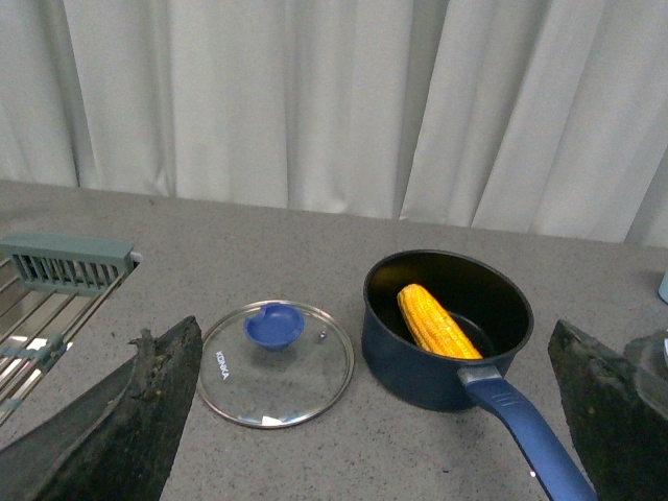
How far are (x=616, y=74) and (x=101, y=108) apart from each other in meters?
0.769

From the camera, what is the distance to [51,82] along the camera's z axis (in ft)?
2.187

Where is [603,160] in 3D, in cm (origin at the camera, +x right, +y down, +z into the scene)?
(41.7, -15.0, 63.7)

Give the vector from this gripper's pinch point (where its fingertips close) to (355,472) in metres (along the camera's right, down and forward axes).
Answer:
(0.008, 0.165, 0.251)

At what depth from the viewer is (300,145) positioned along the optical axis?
2.266ft

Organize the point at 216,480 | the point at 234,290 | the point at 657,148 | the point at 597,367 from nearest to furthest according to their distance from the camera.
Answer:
the point at 597,367, the point at 216,480, the point at 234,290, the point at 657,148

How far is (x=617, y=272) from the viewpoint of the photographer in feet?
2.101

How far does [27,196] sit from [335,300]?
0.594 meters

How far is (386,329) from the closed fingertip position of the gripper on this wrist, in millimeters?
290

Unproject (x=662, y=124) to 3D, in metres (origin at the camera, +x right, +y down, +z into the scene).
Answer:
(0.476, -0.192, 0.598)

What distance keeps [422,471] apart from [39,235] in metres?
0.626

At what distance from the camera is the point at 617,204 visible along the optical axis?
2.231ft

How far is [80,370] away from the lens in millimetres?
428

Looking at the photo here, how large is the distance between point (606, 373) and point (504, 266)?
1.940ft

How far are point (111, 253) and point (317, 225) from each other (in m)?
0.315

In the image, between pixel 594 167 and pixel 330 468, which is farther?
pixel 594 167

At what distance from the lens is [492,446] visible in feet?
1.253

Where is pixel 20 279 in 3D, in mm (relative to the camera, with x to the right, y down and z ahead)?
(-485, 34, 639)

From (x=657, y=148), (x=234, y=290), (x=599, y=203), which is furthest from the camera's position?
(x=599, y=203)

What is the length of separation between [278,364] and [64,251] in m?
0.386

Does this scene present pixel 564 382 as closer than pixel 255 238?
Yes

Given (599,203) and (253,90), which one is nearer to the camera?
(253,90)

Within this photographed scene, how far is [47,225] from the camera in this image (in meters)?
0.655

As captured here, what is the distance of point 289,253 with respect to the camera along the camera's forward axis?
626 mm

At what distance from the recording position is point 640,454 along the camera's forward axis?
0.073 meters

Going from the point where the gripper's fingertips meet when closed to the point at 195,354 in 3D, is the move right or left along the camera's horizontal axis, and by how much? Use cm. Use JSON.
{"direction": "left", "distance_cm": 4.2}

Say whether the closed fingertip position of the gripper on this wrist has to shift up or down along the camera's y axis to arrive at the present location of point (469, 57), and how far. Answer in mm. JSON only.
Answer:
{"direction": "up", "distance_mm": 292}
